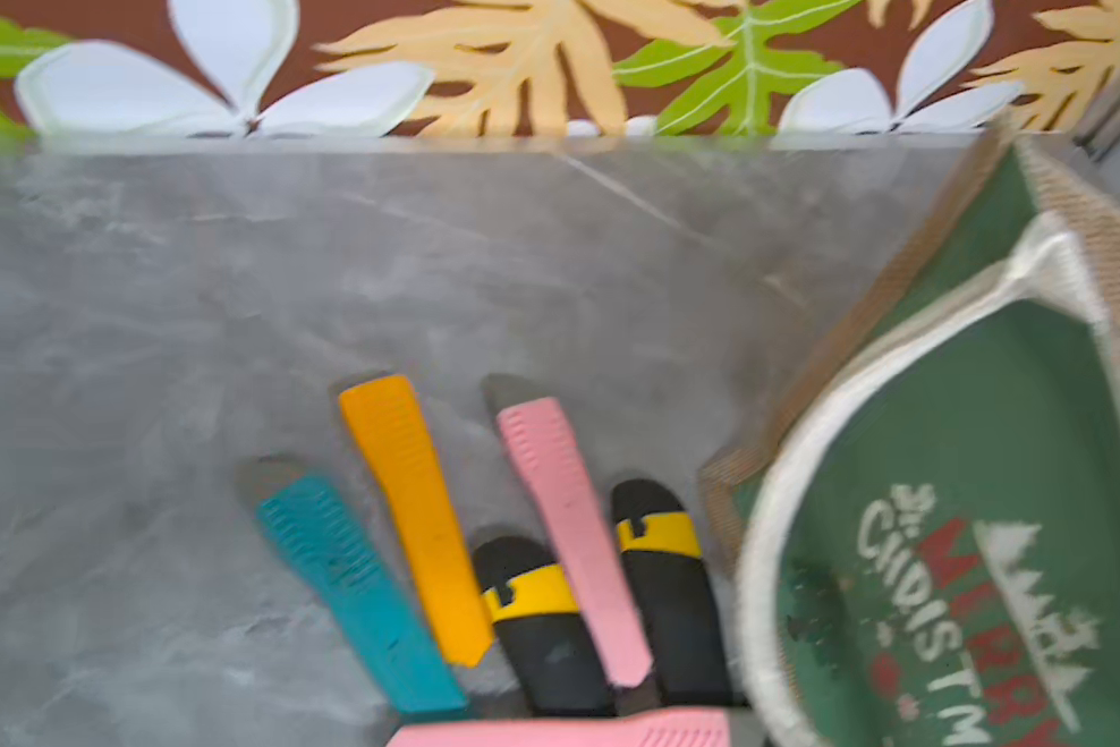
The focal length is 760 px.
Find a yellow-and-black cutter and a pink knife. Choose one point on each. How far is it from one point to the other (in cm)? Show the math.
Yellow-and-black cutter: at (531, 607), depth ≈ 34.3 cm
Pink knife: at (531, 417), depth ≈ 39.6 cm
Offset in the image plane ≈ 7.9 cm
Depth offset = 39.6 - 34.3 = 5.3 cm
Distance = √(offset in the image plane² + depth offset²) = √(7.9² + 5.3²) = 9.5 cm
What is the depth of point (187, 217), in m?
0.424
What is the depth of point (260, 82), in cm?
46.4
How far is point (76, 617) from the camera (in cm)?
31.3
